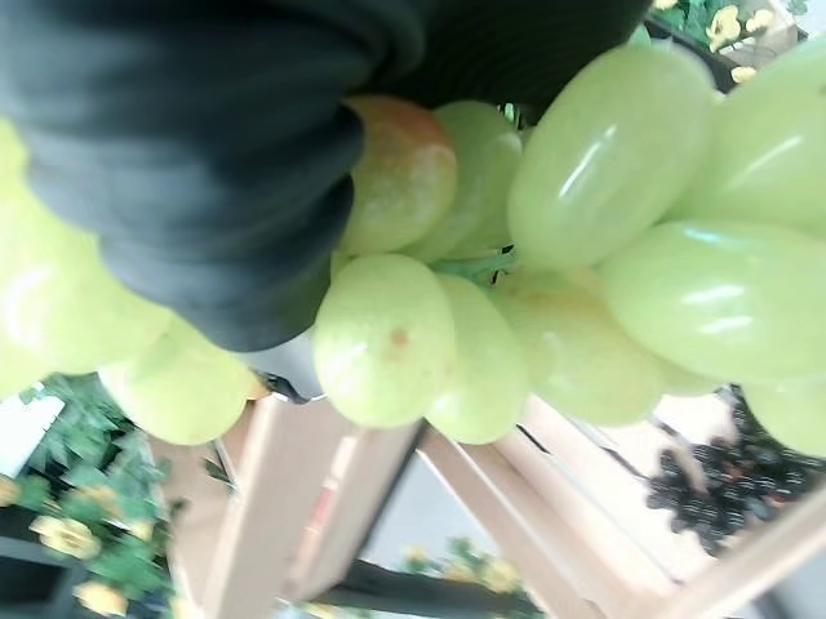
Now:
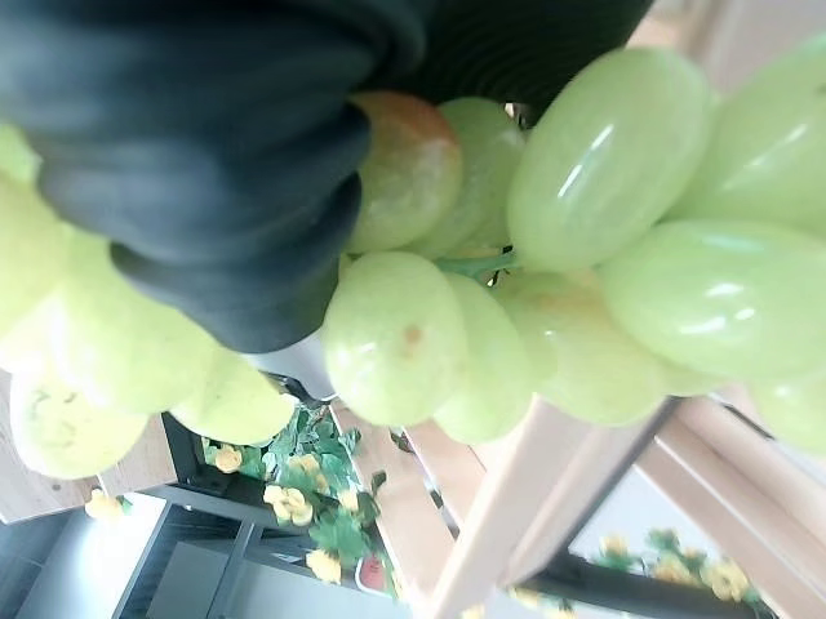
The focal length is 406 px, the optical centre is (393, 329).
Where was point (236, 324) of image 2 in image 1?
on the gripper
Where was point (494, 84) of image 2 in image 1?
on the gripper
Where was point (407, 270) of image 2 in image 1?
moved
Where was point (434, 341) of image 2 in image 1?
moved
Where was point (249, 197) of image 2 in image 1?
on the gripper
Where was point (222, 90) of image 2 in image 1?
on the gripper
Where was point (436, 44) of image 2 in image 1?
on the gripper
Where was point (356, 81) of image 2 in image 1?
on the gripper
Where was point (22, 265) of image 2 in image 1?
out of view
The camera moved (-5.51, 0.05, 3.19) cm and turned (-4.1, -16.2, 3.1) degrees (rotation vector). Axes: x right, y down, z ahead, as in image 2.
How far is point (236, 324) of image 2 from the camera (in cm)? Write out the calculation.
Match in image 1: it moves with the camera, so can't triangulate
Depth ≈ 6.6 cm
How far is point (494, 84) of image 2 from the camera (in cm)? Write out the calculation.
Match in image 1: it moves with the camera, so can't triangulate
Depth ≈ 8.2 cm
